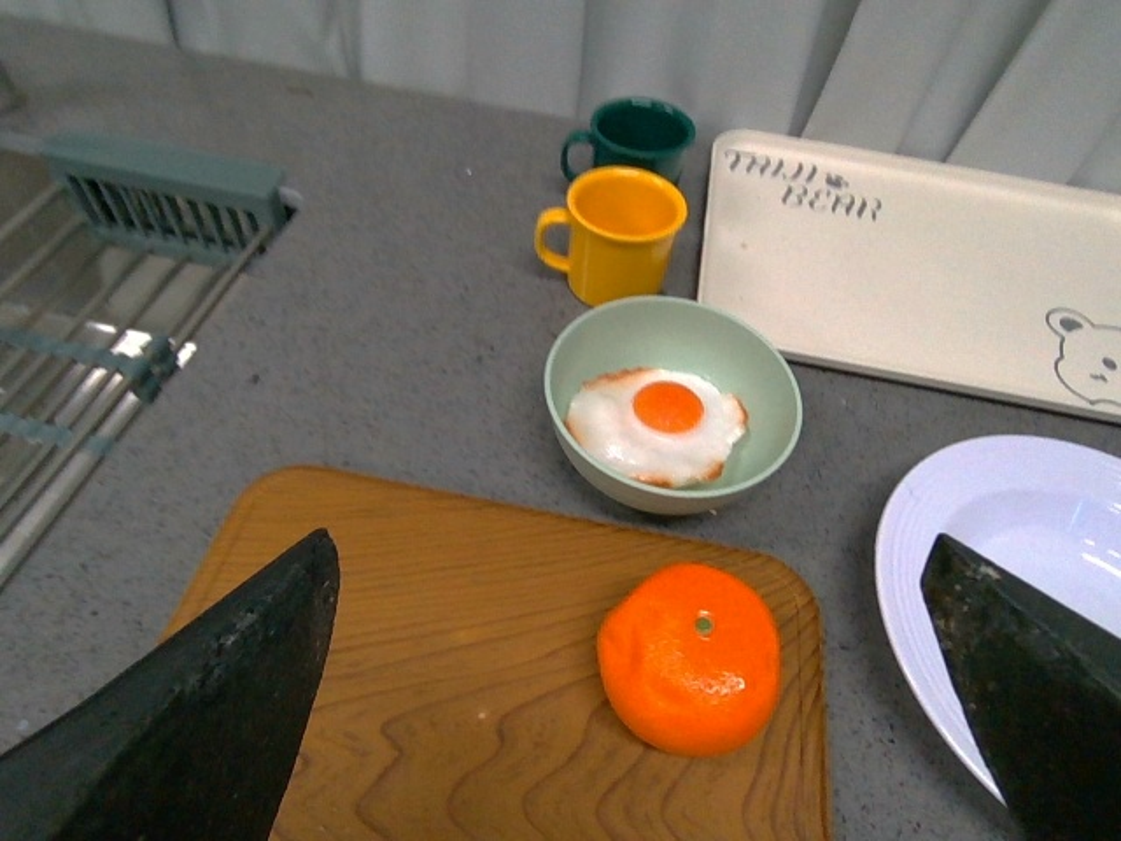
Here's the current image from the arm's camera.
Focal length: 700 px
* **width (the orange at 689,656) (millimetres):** 72
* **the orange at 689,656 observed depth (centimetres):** 26.6
